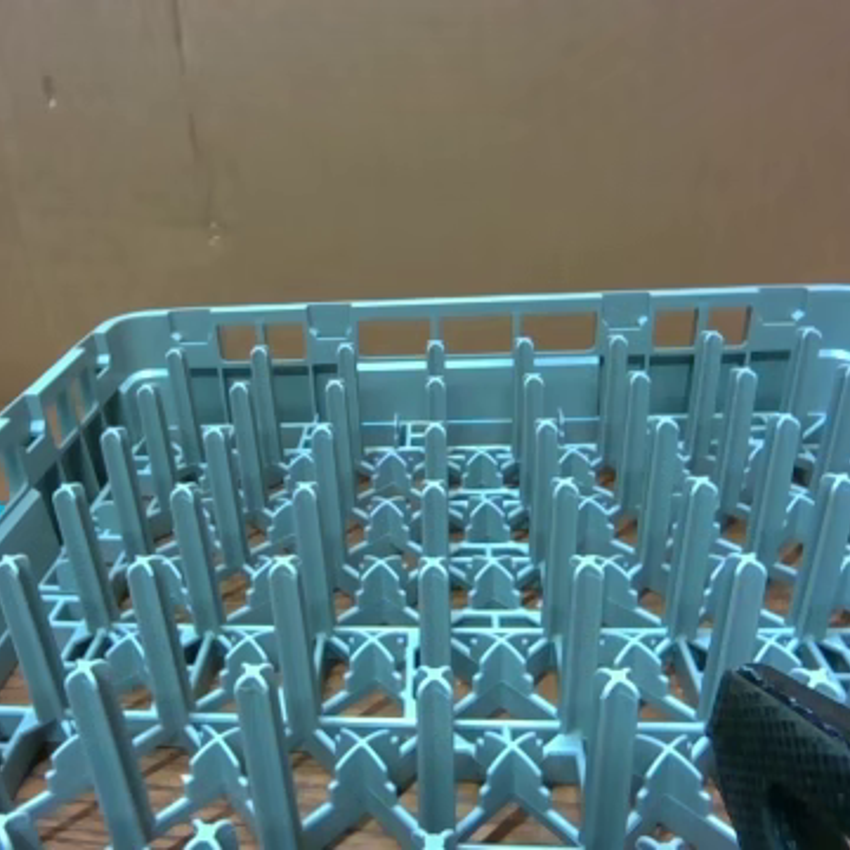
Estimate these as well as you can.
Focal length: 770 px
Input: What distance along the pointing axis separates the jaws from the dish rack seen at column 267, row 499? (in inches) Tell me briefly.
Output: About 12.8 in, forward only.
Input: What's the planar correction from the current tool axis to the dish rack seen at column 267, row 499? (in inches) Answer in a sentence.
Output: The gripper should go 2.1 in to the left and 6.3 in down.
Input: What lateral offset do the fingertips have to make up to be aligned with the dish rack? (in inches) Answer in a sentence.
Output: It's 2.1 in to the left.
